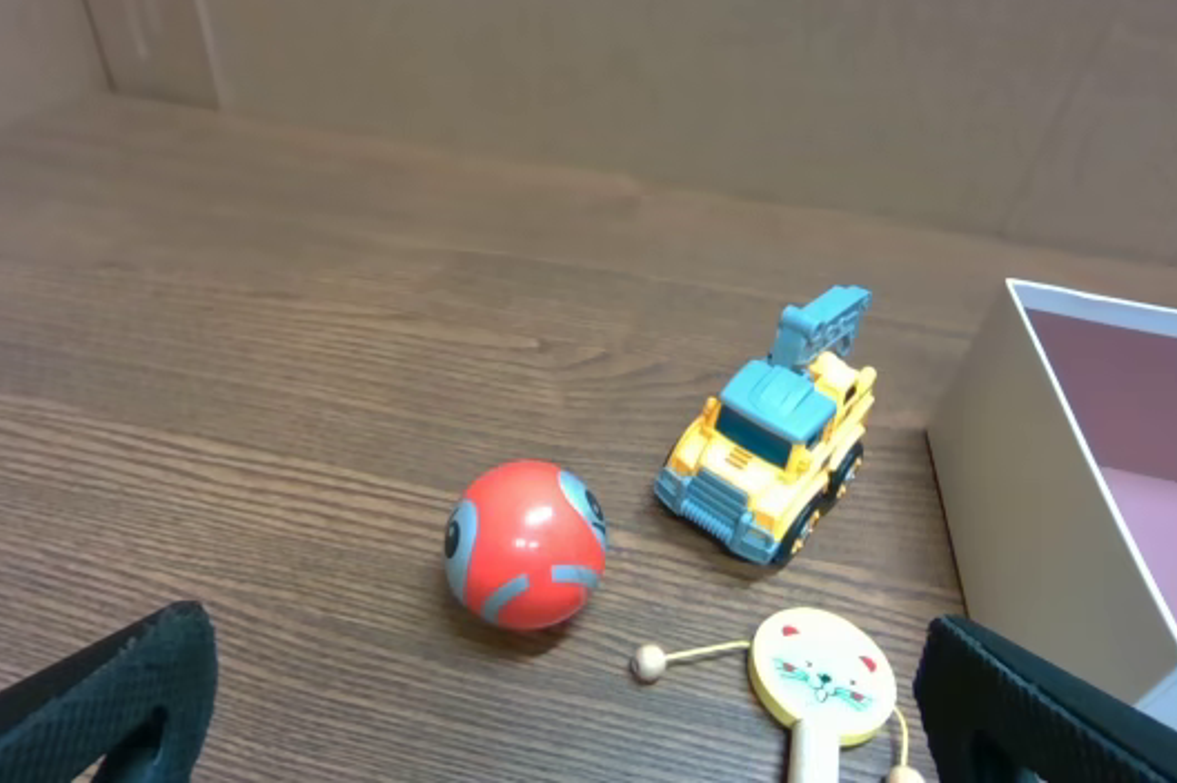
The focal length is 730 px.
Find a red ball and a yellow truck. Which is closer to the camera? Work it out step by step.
Red ball: at (528, 517), depth ≈ 23.9 cm
Yellow truck: at (764, 459), depth ≈ 28.3 cm
Comparison: 23.9 < 28.3
Closer: red ball
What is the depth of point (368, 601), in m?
0.272
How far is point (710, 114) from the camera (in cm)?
55.8
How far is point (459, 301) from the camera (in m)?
0.437
